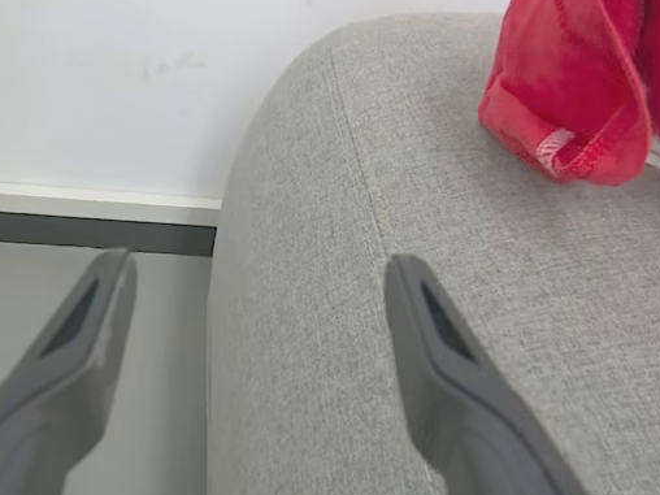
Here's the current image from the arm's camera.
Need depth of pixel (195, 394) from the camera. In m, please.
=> 0.536
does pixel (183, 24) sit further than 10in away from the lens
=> Yes
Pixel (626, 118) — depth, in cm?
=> 18.4
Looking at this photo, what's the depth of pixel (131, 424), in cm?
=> 50.0
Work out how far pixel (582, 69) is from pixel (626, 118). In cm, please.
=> 1.9
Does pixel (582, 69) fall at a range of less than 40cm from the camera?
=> Yes
